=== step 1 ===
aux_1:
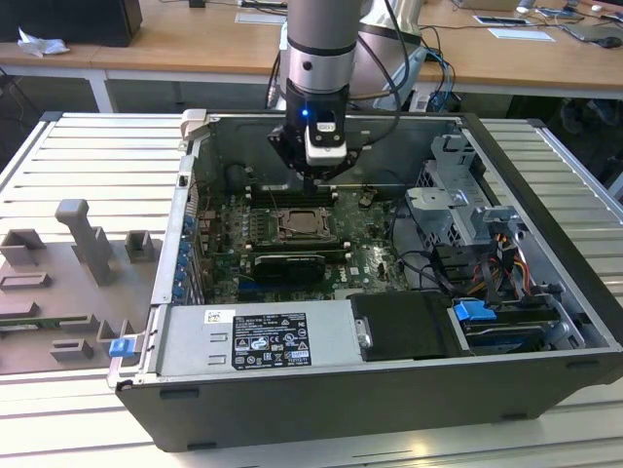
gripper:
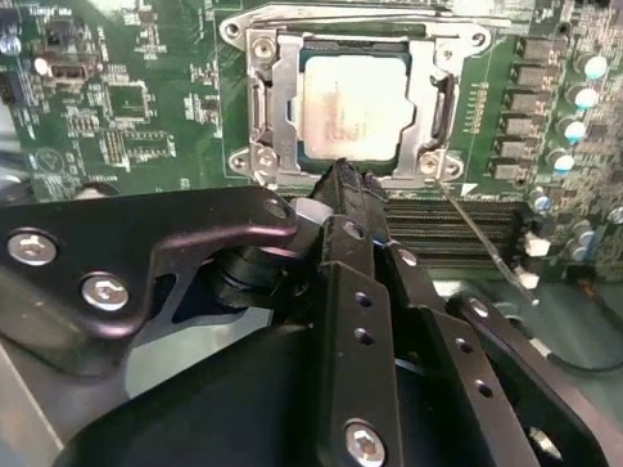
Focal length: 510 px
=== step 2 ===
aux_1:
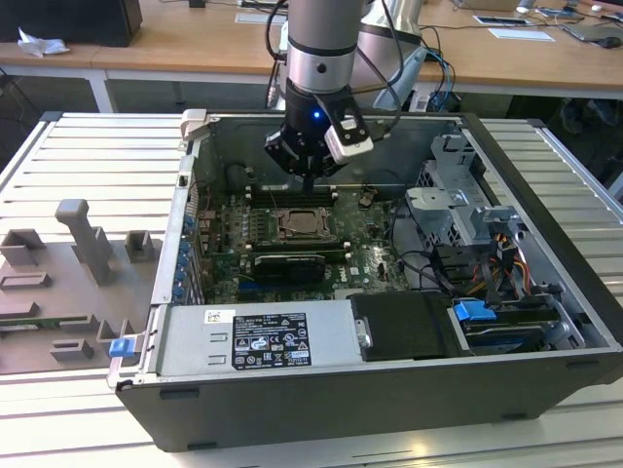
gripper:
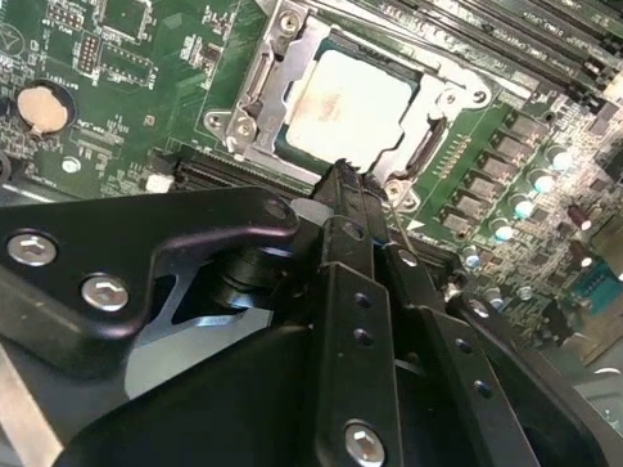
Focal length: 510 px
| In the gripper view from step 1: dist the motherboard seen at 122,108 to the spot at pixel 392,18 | 11.4 centimetres |
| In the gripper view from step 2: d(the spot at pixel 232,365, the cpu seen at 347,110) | 14.6 centimetres |
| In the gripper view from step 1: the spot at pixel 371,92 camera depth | 19.7 centimetres |
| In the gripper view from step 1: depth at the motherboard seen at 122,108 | 21.1 centimetres |
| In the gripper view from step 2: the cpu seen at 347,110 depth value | 20.1 centimetres |
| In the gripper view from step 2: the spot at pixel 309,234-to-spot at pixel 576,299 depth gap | 14.2 centimetres |
